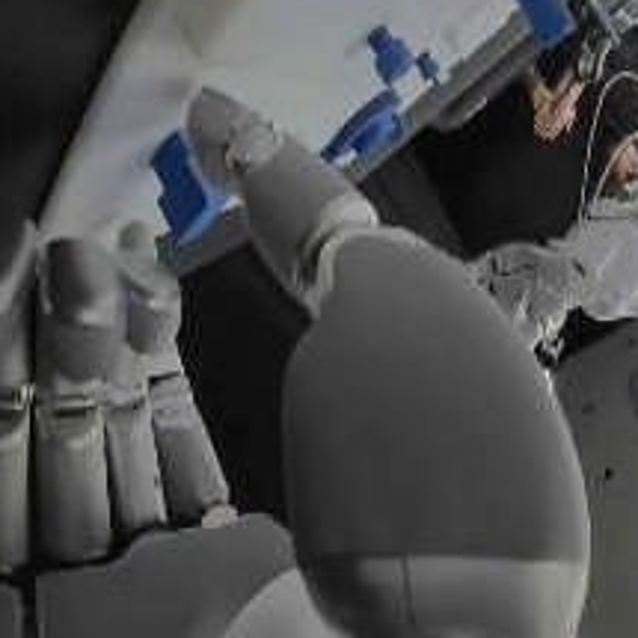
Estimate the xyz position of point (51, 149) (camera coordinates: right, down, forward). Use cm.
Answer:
(-7.1, -3.7, 8.7)

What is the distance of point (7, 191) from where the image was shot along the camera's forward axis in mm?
85

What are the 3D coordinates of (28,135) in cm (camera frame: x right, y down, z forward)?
(-6.9, -3.6, 7.6)

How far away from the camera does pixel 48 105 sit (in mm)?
74

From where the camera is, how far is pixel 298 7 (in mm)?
78

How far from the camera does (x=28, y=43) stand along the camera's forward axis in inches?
2.19

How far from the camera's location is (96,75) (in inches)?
3.11

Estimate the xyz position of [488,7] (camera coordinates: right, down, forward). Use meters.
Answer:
(0.110, -0.148, 0.209)

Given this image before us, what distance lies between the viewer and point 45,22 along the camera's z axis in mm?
55

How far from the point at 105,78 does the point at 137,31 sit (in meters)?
0.014

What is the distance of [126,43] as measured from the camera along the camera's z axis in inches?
2.76

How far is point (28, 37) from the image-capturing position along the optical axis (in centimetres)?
5.4

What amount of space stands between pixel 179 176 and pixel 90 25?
0.161 ft

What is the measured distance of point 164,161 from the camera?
0.112m
